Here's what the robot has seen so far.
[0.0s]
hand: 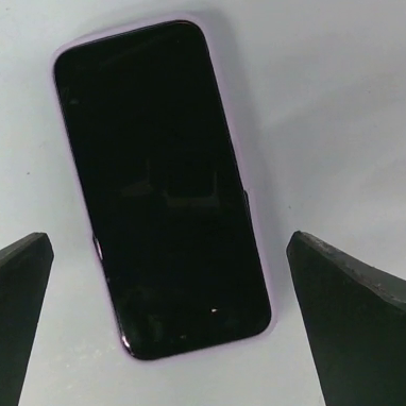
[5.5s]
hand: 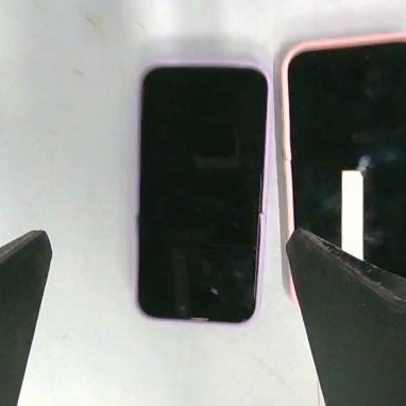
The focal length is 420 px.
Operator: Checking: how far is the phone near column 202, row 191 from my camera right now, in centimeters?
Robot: 24.8 centimetres.
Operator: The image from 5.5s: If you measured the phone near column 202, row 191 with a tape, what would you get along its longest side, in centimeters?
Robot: 15.2 centimetres.
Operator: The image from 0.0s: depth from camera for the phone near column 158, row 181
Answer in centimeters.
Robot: 19.4 centimetres.
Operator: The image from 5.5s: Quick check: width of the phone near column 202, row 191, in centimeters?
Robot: 7.2 centimetres.
